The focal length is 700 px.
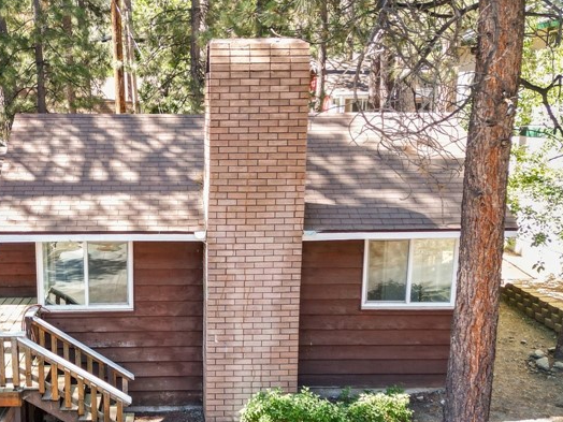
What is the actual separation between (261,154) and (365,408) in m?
3.57

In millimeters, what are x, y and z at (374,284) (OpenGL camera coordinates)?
(1327, -1079, -10446)

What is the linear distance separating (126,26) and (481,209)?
14.5 m

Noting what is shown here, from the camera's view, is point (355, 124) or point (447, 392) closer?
point (447, 392)

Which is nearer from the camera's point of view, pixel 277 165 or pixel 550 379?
pixel 277 165

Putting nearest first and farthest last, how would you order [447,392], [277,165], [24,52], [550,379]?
[447,392] → [277,165] → [550,379] → [24,52]

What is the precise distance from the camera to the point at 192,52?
65.5 feet

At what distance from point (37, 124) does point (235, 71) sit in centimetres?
387

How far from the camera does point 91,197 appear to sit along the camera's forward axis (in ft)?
31.7

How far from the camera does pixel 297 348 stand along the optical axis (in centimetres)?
971

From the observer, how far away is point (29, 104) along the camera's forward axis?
59.5 feet

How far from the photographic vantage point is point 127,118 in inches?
453

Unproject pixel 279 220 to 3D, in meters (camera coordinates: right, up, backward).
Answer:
(-0.04, -0.14, -9.46)

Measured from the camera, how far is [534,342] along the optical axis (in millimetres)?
13018

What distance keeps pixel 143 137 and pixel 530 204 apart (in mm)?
6247

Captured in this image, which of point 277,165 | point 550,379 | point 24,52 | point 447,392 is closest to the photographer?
point 447,392

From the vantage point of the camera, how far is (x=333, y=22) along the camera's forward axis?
1498 centimetres

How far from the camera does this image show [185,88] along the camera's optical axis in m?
21.8

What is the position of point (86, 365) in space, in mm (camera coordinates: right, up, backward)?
(-2775, -2201, -9572)

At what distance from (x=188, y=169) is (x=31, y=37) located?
7.86 meters

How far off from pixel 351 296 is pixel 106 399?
391 cm

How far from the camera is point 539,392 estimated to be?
10813mm

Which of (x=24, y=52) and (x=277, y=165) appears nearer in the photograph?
(x=277, y=165)
